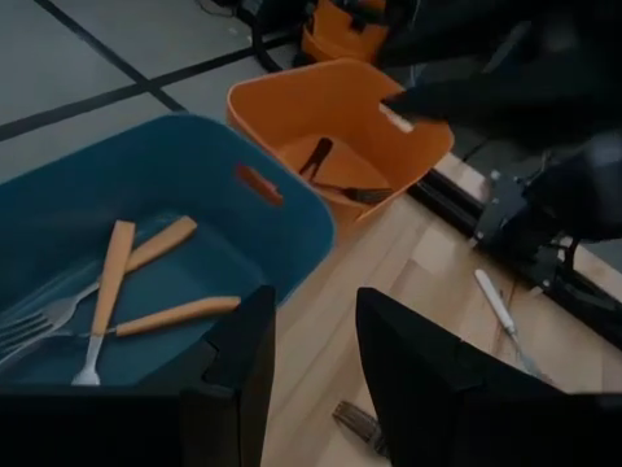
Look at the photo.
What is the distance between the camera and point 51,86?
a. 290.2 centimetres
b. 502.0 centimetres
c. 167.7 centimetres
c
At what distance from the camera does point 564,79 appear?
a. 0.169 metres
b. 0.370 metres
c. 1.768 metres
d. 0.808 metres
a
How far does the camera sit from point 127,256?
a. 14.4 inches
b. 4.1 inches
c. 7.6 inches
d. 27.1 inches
a
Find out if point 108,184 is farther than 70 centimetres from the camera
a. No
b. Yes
a
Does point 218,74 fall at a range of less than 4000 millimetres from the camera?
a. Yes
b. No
a
